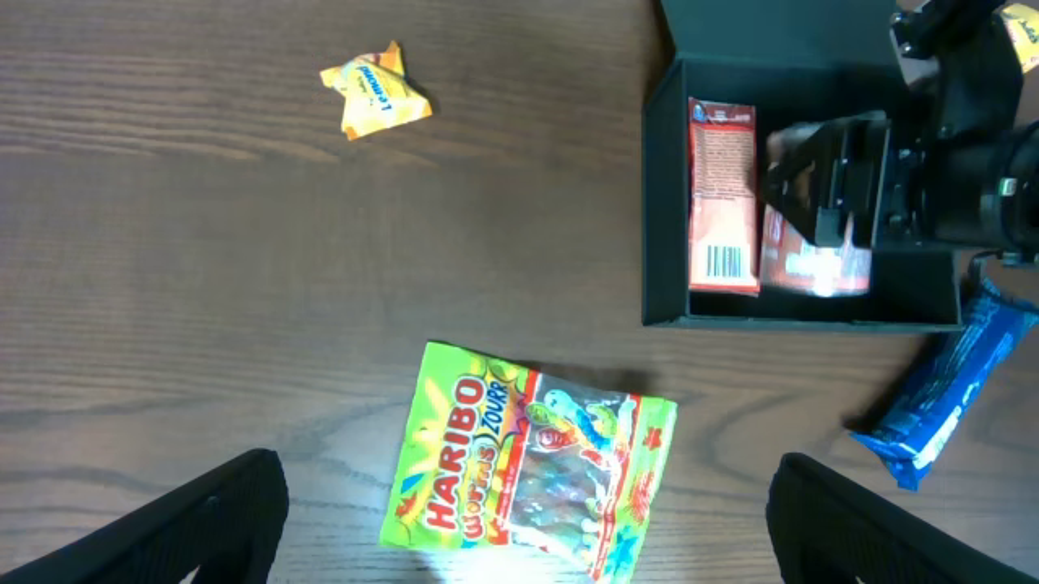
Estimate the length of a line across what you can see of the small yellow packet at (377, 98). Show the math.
Real span: about 5.8 cm
Opposite edges: (360, 56), (390, 127)
Apparent span = sqrt((390 - 360)^2 + (127 - 56)^2) = 77 px
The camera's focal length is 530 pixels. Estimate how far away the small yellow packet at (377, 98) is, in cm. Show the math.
Depth = focal length * real span / apparent span = 530 * 5.8 / 77 = 39.9 cm
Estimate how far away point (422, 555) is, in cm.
38.0
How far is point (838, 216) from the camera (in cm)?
28.7
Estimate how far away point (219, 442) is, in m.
0.378
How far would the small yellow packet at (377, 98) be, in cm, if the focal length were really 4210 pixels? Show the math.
Depth = focal length * real span / apparent span = 4210 * 5.8 / 77 = 317.1 cm
